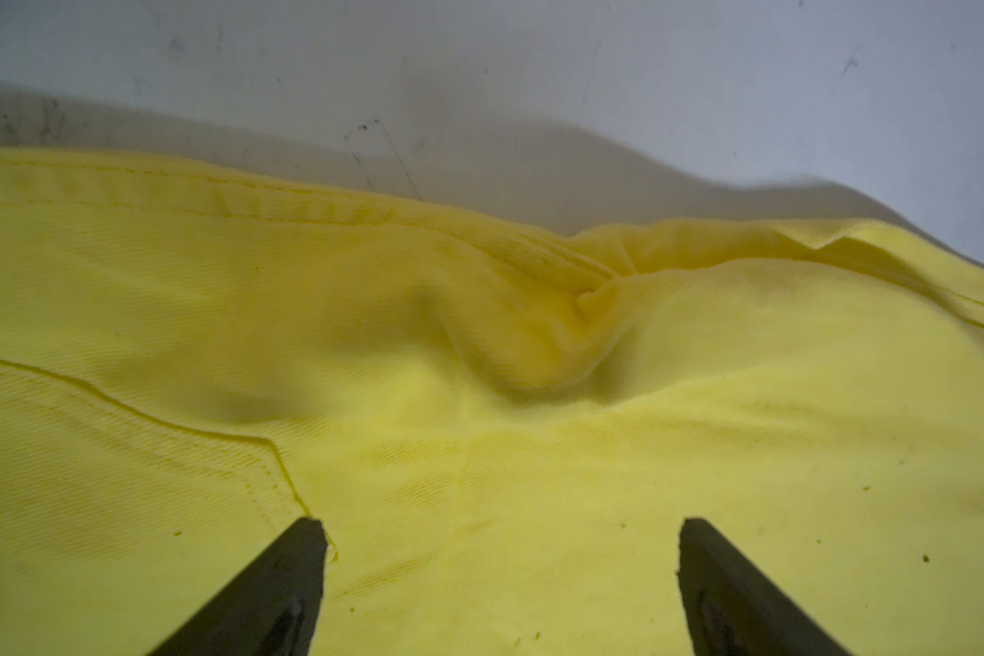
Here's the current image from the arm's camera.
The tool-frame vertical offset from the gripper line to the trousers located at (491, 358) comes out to 1.1 inches up.
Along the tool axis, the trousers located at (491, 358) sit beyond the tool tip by 1.2 inches.
